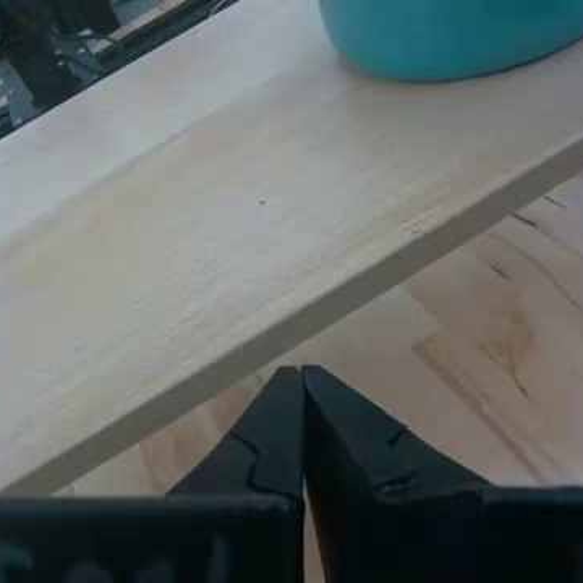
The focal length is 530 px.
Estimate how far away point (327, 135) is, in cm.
16.6
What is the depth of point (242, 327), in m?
0.128
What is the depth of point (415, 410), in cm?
24.8
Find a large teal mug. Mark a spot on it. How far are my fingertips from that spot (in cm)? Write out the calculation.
Where the fingertips would meet: pixel (295, 385), depth ≈ 10.9 cm
Large teal mug: pixel (407, 39), depth ≈ 15.5 cm
Ahead = object depth - fingertip depth = 15.5 - 10.9 = 4.6 cm
Right of the fingertips ≈ 3.8 cm
Down from the fingertips ≈ -9.4 cm
Distance = √(ahead² + right² + down²) = √(4.6² + 3.8² + (-9.4)²) = 11.1 cm
